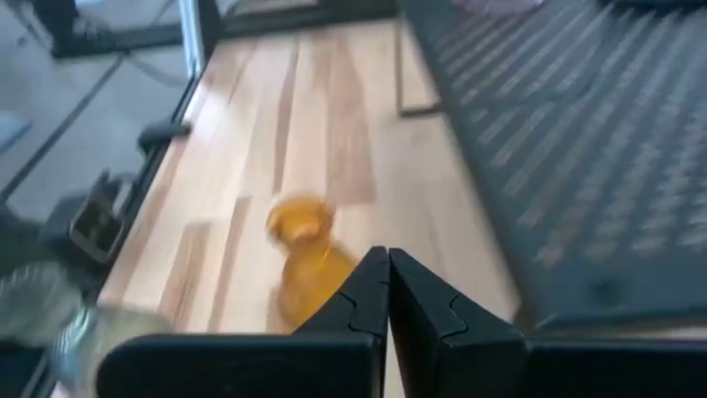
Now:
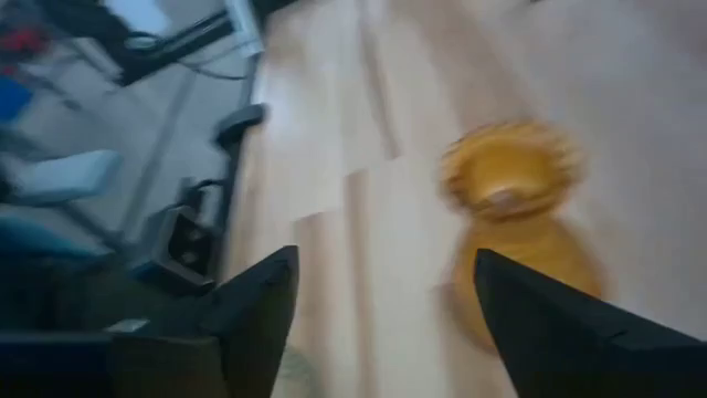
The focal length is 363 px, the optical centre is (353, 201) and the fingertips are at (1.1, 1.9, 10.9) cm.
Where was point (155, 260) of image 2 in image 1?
[68, 233]
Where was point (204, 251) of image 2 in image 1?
[108, 233]
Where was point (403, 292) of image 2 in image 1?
[252, 286]
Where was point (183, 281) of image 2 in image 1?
[88, 256]
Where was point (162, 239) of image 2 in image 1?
[75, 217]
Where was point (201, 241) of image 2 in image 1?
[107, 225]
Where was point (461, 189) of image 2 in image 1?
[280, 231]
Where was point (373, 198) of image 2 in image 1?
[253, 219]
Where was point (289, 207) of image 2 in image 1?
[188, 211]
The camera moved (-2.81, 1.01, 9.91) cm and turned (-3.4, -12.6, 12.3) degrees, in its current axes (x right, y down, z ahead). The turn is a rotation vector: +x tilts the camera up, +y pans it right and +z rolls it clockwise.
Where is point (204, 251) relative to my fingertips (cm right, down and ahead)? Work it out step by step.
Match in image 1: (108, 233)
Lens distortion: small, but the parallax is too slight for a reliable depth
Estimated depth ≈ 24.1 cm
Right of the camera = (x - centre x) × depth / focal length = (204 - 353) × 24.1 / 363 = -9.9 cm
Down from the camera = (y - centre y) × depth / focal length = (251 - 201) × 24.1 / 363 = 3.3 cm
From the fingertips = (right, down, depth) - fingertips = (-9.9, 3.3, 24.1) - (1.1, 1.9, 10.9) = (-11.0, 1.4, 13.2) cm
Would the fingertips close on that exact spot? no
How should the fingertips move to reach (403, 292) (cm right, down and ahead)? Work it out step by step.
Match in image 1: (252, 286)
Lens distortion: small
Corrected for the turn = (252, 286) rotated by (3.4, 12.6, -12.3) degrees = (352, 272)
Disparity in x = 352 - 403 = -51 px
Pixels from centre = 352 - 353 = -1 px
Depth = (focal length × move right - pixels from centre × move ahead) / disparity = (363 × (-2.81) - (-1) × 9.91) / (-51) = (-1020.03 - (-9.91)) / (-51) = -1010.12 / (-51) = 19.8 cm
Right of the camera = (x - centre x) × depth / focal length = (403 - 353) × 19.8 / 363 = 2.7 cm
Down from the camera = (y - centre y) × depth / focal length = (292 - 201) × 19.8 / 363 = 5.0 cm
From the fingertips = (right, down, depth) - fingertips = (2.7, 5.0, 19.8) - (1.1, 1.9, 10.9) = (1.6, 3.1, 8.9) cm
Would the fingertips close on that exact spot? no
